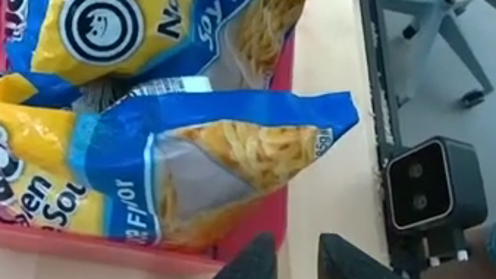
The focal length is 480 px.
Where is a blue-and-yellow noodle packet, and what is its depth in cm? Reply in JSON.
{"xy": [148, 172], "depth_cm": 12.8}
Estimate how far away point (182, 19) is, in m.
0.154
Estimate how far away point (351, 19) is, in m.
0.338
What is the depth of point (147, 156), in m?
0.127
